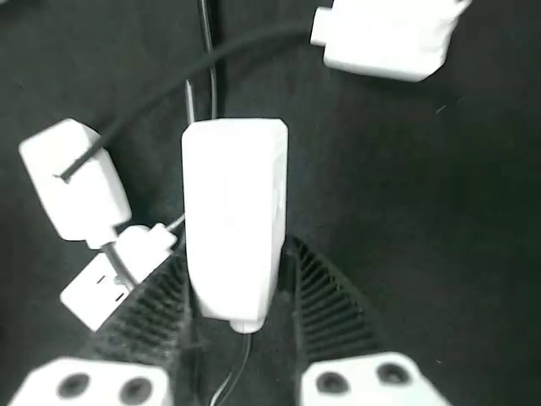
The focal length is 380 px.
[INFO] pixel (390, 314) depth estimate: 19.7 centimetres
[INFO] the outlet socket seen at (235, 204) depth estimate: 10.2 centimetres
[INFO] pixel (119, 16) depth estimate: 18.7 centimetres
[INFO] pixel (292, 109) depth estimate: 18.9 centimetres
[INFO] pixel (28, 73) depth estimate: 19.1 centimetres
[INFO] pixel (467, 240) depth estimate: 19.3 centimetres
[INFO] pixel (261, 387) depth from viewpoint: 20.2 centimetres
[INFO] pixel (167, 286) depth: 10.3 centimetres
